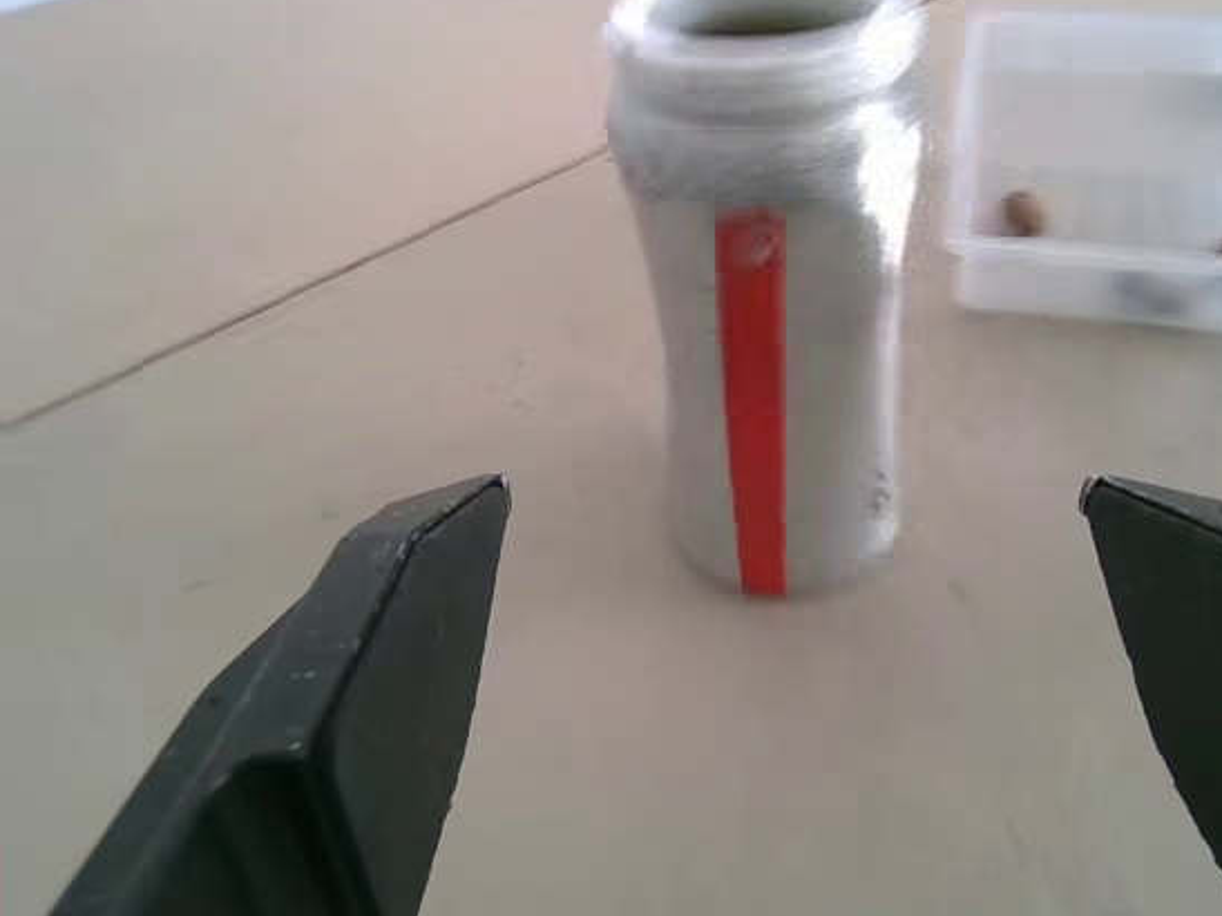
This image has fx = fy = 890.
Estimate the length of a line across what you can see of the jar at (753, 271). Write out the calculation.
Physical span ~ 4.5 cm
Endpoints: (648, 271), (901, 271)
Apparent span = 901 - 648 = 253 px
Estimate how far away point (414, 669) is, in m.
0.07
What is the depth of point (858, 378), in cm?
16.7
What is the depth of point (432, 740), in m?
0.08
